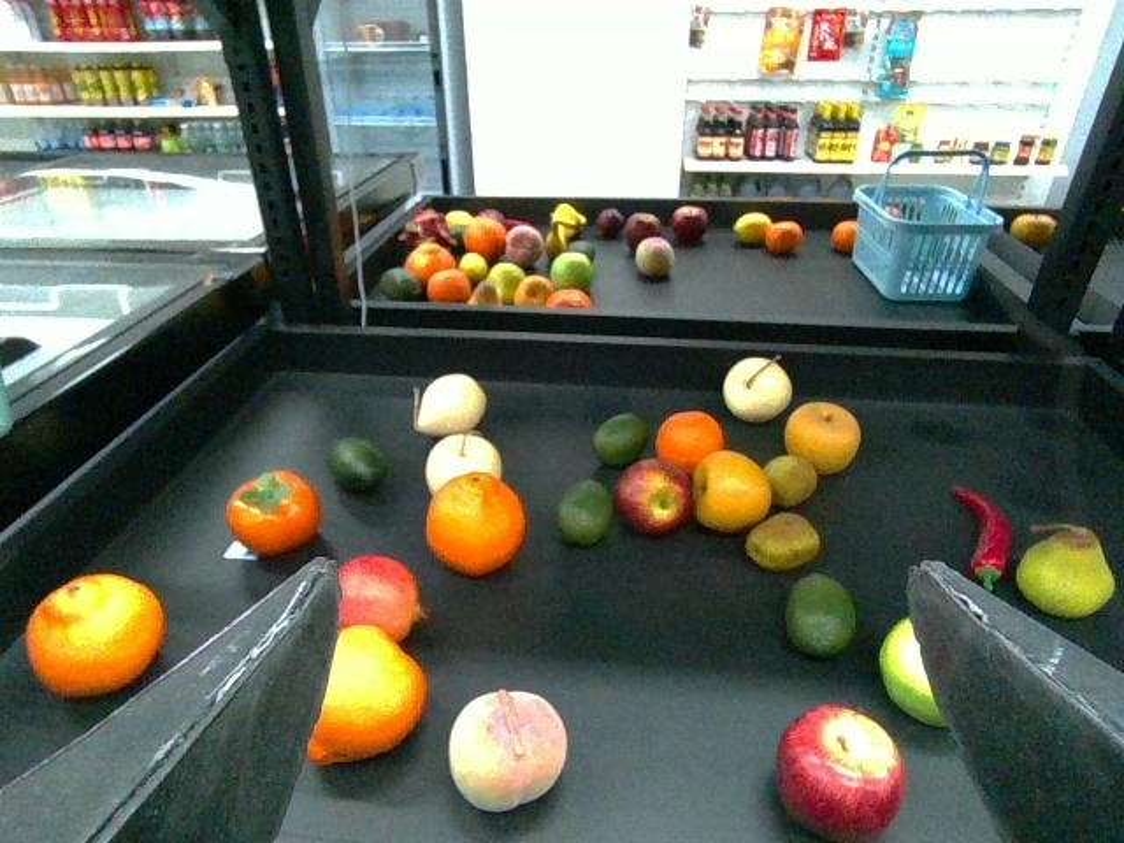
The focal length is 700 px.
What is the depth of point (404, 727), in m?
0.507
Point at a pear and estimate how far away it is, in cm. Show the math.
Location: (1065, 569)
Edge pixels: (1065, 524), (1065, 619)
Apparent size = 619 - 524 = 95 px
Actual size: about 9.2 cm
Depth = focal length * actual size / apparent size = 700 * 9.2 / 95 = 67.8 cm
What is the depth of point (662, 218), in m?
1.736
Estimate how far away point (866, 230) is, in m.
1.404
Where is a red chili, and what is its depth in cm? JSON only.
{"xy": [984, 529], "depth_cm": 71.4}
